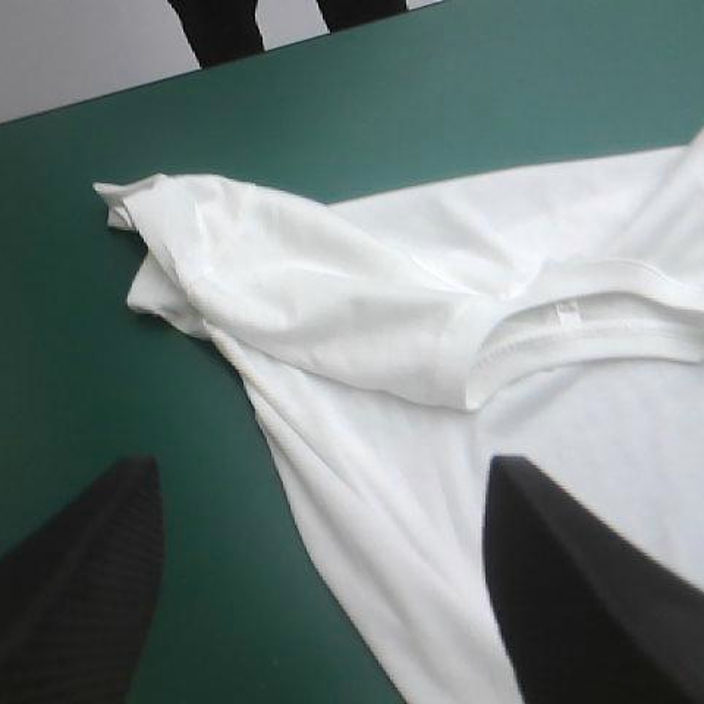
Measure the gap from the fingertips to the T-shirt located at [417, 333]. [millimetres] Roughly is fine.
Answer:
363
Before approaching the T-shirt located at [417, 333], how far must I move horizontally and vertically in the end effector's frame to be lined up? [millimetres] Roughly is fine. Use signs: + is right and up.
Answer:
[65, -108]
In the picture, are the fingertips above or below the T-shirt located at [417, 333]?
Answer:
below
